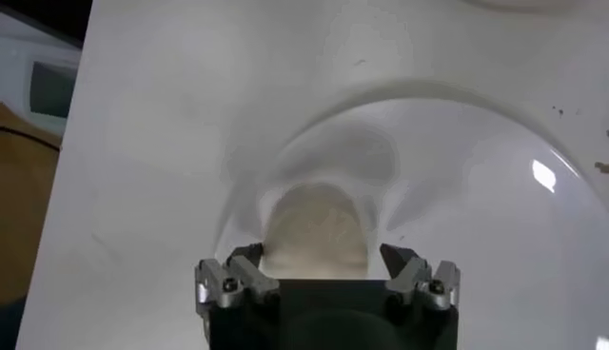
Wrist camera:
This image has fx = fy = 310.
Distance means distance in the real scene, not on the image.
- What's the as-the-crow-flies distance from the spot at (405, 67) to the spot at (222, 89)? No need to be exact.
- About 15cm, straight-line.
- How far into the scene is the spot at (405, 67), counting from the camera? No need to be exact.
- Estimated at 26cm.
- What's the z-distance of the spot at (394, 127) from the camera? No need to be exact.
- The camera is 24cm from the spot at (394, 127).
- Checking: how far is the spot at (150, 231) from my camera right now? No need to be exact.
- About 25cm.
